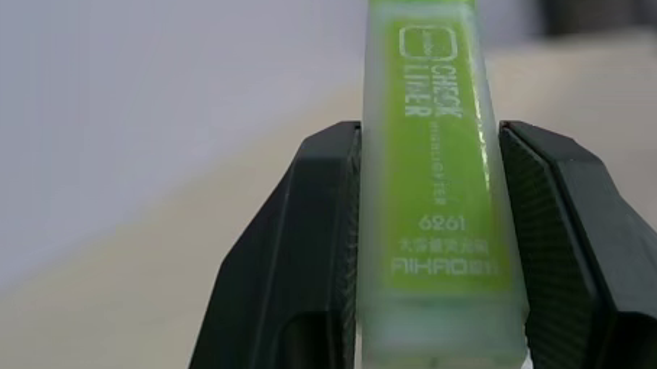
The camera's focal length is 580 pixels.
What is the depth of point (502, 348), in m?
0.073
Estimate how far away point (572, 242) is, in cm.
6.4
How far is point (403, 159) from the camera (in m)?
0.087
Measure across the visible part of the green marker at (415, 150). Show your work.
Physical size ≈ 2.1 cm
Endpoints: (362, 150), (498, 150)
Size in the image = 498 - 362 = 136 px
